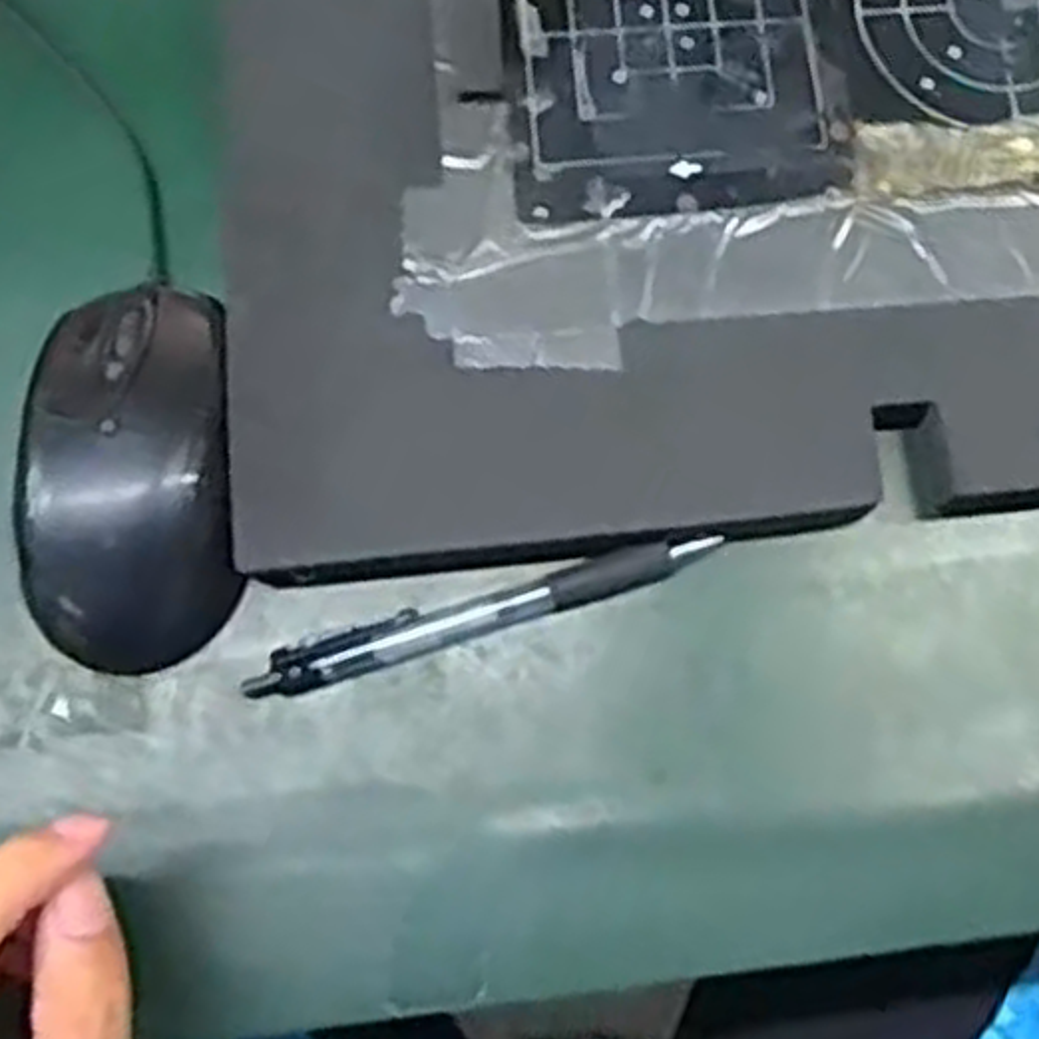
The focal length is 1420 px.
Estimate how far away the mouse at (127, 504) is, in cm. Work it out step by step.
Edges: (110, 292), (137, 677)
Actual size parallel to the image plane ≈ 11.3 cm
Apparent size = sqrt((137 - 110)^2 + (677 - 292)^2) = 386 px
Depth = focal length * actual size / apparent size = 1420 * 11.3 / 386 = 41.6 cm
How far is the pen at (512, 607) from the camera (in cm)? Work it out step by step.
Edges: (242, 686), (724, 543)
Actual size parallel to the image plane ≈ 14.6 cm
Apparent size = sqrt((724 - 242)^2 + (686 - 543)^2) = 503 px
Depth = focal length * actual size / apparent size = 1420 * 14.6 / 503 = 41.2 cm
